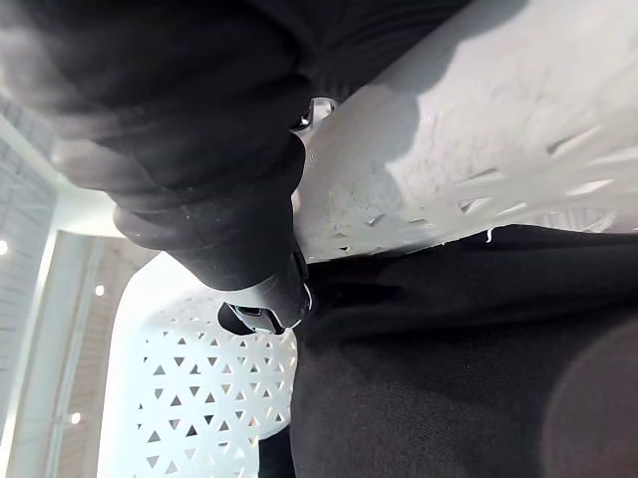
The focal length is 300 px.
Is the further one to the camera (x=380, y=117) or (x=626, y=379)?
(x=626, y=379)

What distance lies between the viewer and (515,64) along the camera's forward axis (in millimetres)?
49

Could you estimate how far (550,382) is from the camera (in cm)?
9.3

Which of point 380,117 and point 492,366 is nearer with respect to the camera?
point 380,117

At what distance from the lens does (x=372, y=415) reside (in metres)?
0.102

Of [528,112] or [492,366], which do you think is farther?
[492,366]

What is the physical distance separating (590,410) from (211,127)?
0.127 m

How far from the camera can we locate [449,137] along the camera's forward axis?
6.1cm

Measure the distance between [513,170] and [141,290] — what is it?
0.151m

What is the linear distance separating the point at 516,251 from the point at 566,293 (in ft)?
0.067

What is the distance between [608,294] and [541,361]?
0.099ft

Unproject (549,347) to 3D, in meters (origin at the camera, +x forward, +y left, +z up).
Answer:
(0.096, -0.077, -0.032)

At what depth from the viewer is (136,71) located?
0.130 ft

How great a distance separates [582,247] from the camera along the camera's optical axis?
0.314 feet

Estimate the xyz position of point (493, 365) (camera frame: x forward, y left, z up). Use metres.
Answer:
(0.098, -0.060, -0.039)

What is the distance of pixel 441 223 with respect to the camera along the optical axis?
80 millimetres

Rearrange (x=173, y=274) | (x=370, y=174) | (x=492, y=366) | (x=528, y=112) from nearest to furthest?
(x=528, y=112)
(x=370, y=174)
(x=492, y=366)
(x=173, y=274)

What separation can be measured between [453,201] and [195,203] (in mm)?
59

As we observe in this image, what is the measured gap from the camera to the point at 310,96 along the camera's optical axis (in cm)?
6.3

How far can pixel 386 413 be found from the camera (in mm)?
100

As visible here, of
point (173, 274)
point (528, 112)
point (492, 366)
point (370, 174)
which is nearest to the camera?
point (528, 112)

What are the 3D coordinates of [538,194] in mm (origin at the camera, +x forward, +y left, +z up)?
(67, -51, 12)

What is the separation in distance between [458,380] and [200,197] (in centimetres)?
9.7
